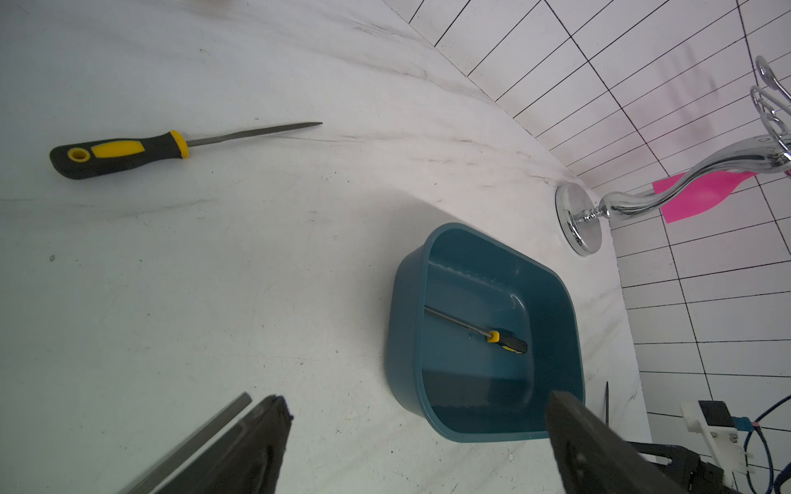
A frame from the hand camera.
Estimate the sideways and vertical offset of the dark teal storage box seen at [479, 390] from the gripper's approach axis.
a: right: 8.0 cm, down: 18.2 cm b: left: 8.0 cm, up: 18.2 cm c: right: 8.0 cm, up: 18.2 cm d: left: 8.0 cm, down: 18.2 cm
a

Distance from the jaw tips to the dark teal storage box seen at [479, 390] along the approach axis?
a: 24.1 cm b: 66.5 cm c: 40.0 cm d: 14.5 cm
d

